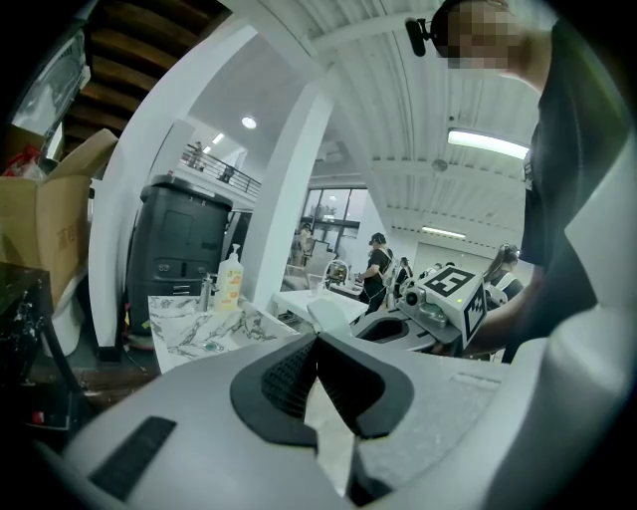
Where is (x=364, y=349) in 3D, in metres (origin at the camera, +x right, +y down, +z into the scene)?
(0.025, 0.051, 0.071)

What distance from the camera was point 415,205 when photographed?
321.4cm

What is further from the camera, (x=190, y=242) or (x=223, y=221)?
(x=223, y=221)

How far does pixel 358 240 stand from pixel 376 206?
2244 millimetres

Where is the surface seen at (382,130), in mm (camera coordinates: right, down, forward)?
(854, -1638, 1567)

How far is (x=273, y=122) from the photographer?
2943mm

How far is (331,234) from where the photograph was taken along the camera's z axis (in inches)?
246.60

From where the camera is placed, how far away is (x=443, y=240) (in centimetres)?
431.7

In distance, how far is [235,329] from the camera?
642 mm

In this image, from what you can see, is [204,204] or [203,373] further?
[204,204]

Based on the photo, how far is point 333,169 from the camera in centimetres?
478.7

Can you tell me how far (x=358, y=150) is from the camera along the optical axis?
1.851m

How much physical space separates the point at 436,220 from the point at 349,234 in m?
3.154

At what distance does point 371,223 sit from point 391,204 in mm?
1912

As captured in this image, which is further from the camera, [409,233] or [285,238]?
[409,233]

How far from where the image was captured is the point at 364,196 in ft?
18.583

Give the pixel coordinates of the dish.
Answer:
[334,314]

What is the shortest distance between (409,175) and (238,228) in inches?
110.49
